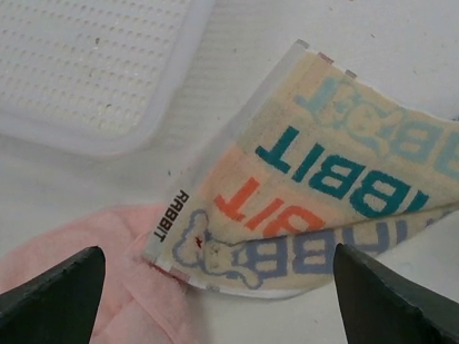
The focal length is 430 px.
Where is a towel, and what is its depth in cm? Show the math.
Position in the image: (323, 164)
Edges: (314, 51), (405, 238)
Apparent span = sqrt((405 - 314)^2 + (238 - 51)^2) = 208 px
True span ≈ 19.1 cm
Distance = focal length * true span / apparent span = 430 * 19.1 / 208 = 39.5 cm
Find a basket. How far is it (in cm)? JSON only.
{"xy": [48, 26], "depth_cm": 43.1}
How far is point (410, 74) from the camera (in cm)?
40.2
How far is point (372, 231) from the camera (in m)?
0.36
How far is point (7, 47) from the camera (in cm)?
42.8
